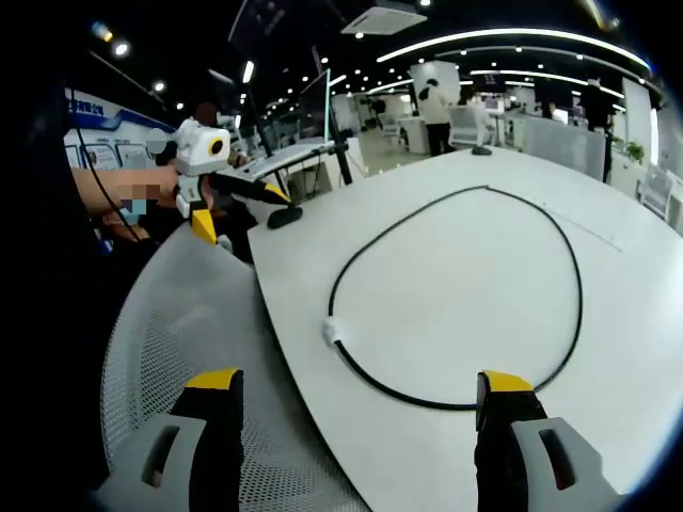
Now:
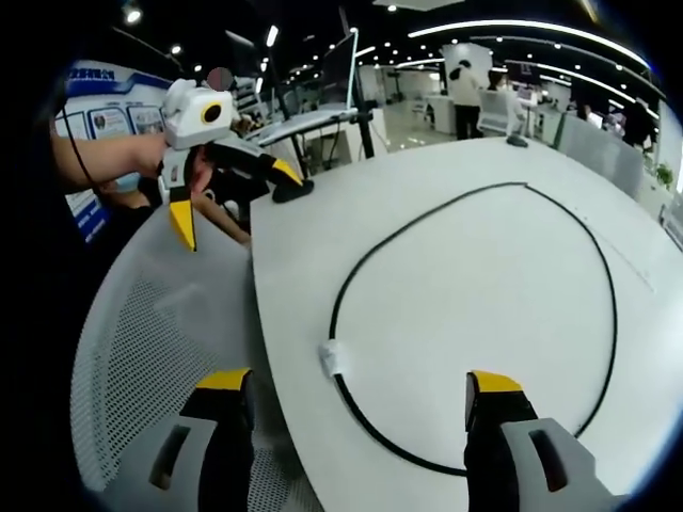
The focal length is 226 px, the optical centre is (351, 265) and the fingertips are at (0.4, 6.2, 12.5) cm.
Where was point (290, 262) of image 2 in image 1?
[290, 273]
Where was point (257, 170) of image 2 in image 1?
[253, 193]
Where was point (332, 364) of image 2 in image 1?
[332, 334]
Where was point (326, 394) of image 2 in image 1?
[329, 359]
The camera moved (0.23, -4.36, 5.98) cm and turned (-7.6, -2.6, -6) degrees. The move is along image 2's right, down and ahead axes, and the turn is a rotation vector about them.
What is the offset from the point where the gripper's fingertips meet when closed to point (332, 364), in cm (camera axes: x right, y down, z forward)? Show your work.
Same point in image 1: (332, 334)
Lens distortion: small
With the camera's turn undone = (332, 334) rotated by (7.6, 2.6, 6) degrees = (337, 300)
Parallax in y = 300 - 364 = -64 px
Pixels from centre = 300 - 265 = 35 px
Depth = (focal length * move down - pixels from centre * move ahead) / parallax = (226 * (-4.36) - 35 * 5.98) / (-64) = (-985.36 - 209.3) / (-64) = -1194.66 / (-64) = 18.7 cm
Right of the camera ≈ -1.7 cm
Down from the camera ≈ 8.8 cm
From the fingertips = (right, down, depth) - fingertips = (-1.7, 8.8, 18.7) - (0.4, 6.2, 12.5) = (-2.1, 2.6, 6.2) cm
Between the fingers? no
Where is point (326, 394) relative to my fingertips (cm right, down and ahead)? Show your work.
Same point in image 1: (329, 359)
Lens distortion: too large to triangulate
Estimated depth ≈ 17.6 cm
Right of the camera ≈ -2.3 cm
Down from the camera ≈ 11.4 cm
From the fingertips = (right, down, depth) - fingertips = (-2.3, 11.4, 17.6) - (0.4, 6.2, 12.5) = (-2.7, 5.2, 5.1) cm
Between the fingers? no
